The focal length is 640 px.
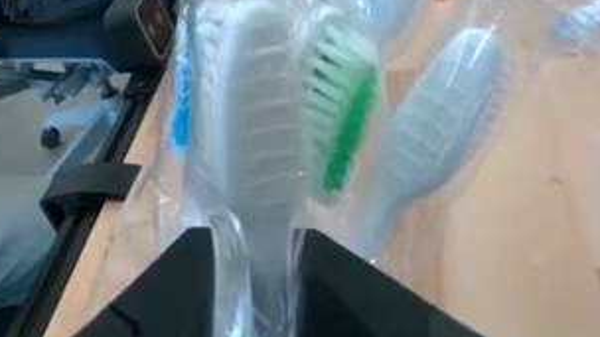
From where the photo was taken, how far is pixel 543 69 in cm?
35.7

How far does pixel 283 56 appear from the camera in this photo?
0.292ft

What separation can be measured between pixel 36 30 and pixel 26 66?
0.093 metres

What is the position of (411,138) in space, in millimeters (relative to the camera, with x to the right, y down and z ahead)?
(21, -6, 130)

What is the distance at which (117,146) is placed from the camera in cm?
39.1

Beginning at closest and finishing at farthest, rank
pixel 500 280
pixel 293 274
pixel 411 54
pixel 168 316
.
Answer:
pixel 168 316
pixel 293 274
pixel 500 280
pixel 411 54

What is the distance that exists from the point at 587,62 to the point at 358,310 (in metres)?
0.319

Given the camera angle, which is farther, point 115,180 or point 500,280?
point 115,180

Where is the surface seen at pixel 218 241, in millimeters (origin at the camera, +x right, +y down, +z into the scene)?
(-13, 11, 99)

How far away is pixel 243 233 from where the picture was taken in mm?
97

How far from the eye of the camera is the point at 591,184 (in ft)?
0.959

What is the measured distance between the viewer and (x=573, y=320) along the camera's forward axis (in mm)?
247

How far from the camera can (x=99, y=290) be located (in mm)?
301

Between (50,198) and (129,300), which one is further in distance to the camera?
(50,198)

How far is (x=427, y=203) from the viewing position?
0.303 meters

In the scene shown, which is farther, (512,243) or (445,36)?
(445,36)

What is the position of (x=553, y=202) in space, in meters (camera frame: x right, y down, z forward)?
(0.104, 0.014, 0.289)

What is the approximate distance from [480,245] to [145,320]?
22.8 centimetres

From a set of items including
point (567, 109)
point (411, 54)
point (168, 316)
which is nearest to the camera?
point (168, 316)

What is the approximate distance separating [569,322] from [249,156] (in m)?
0.193

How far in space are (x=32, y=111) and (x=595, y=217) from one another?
85.27 inches

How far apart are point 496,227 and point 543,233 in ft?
0.058

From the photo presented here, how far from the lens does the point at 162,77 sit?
17.35 inches
